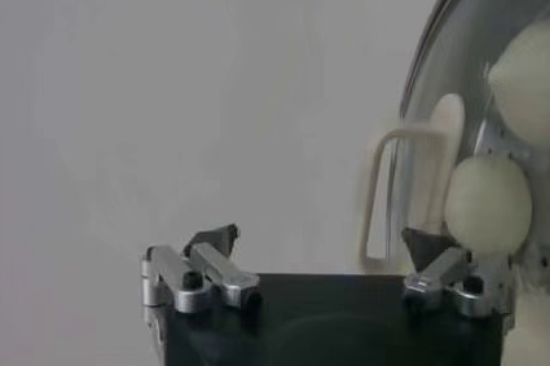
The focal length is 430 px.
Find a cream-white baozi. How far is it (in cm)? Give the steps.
Pixel: (488, 210)
Opposite edges: (445, 205), (531, 205)
Span in pixels = 531 - 445 = 86 px
Actual span ~ 5.8 cm
Depth = focal length * actual span / span in pixels = 430 * 5.8 / 86 = 29.0 cm
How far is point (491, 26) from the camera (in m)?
0.29
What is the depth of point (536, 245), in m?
0.28
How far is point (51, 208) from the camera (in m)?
0.49
